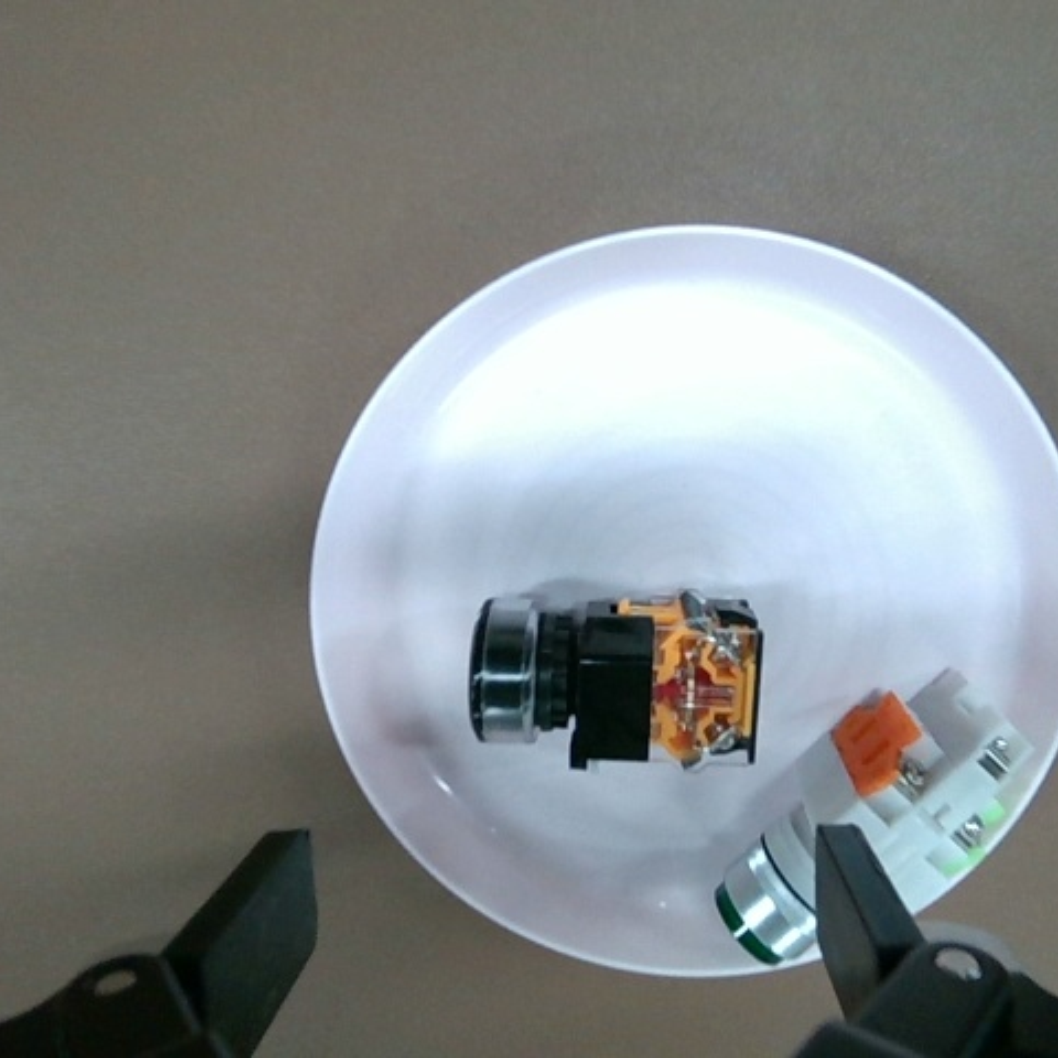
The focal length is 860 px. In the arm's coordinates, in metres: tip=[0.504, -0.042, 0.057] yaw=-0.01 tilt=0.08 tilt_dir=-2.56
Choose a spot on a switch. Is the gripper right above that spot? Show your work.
Switch: pixel (616, 686)
Where the gripper would land: (582, 764)
Error right in the image ≈ 0.008 m
Error up in the image ≈ 0.019 m
Image right, in the arm's axes = (cos(yaw), sin(yaw)) = (cos(-0.01), sin(-0.01)) = (1.000, -0.010)
Image up, in the arm's axes = (-sin(yaw), cos(yaw)) = (0.010, 1.000)
Move = error right * image right + error up * image up = 0.008 * (1.000, -0.010) + 0.019 * (0.010, 1.000) = (0.008, 0.019) m
New position = tip + move = (0.504, -0.042) + (0.008, 0.019) = (0.512, -0.023) m
Distance to move = sqrt(0.008^2 + 0.019^2) = 0.021 m
Lined up (within 0.02 m)? 0.021 >= 0.02, so no
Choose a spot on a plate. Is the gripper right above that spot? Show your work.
Plate: pixel (704, 422)
Where the gripper would land: (582, 764)
Error right in the image ≈ 0.029 m
Error up in the image ≈ 0.078 m
Image right, in the arm's axes = (cos(yaw), sin(yaw)) = (cos(-0.01), sin(-0.01)) = (1.000, -0.010)
Image up, in the arm's axes = (-sin(yaw), cos(yaw)) = (0.010, 1.000)
Move = error right * image right + error up * image up = 0.029 * (1.000, -0.010) + 0.078 * (0.010, 1.000) = (0.030, 0.078) m
New position = tip + move = (0.504, -0.042) + (0.030, 0.078) = (0.534, 0.036) m
Distance to move = sqrt(0.030^2 + 0.078^2) = 0.084 m
Lined up (within 0.02 m)? 0.084 >= 0.02, so no
